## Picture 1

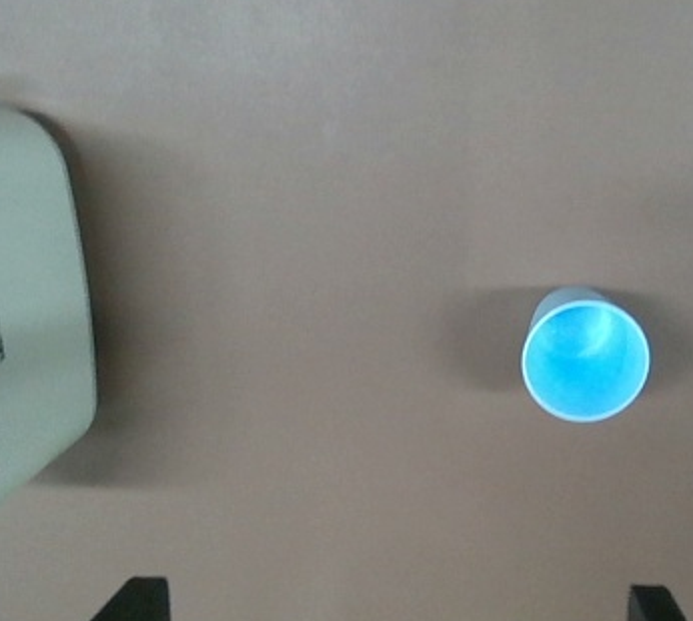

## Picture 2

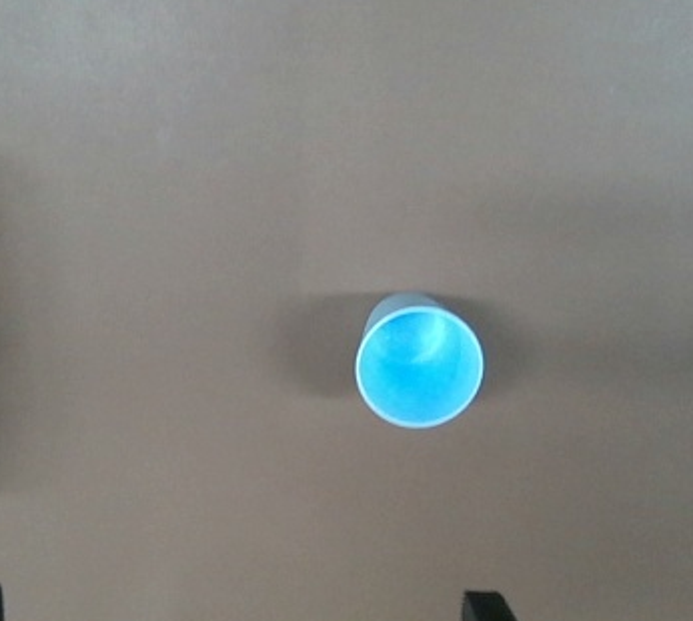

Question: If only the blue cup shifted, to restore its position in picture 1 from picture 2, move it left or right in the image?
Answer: right

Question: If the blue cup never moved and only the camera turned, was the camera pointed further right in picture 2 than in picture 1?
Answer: yes

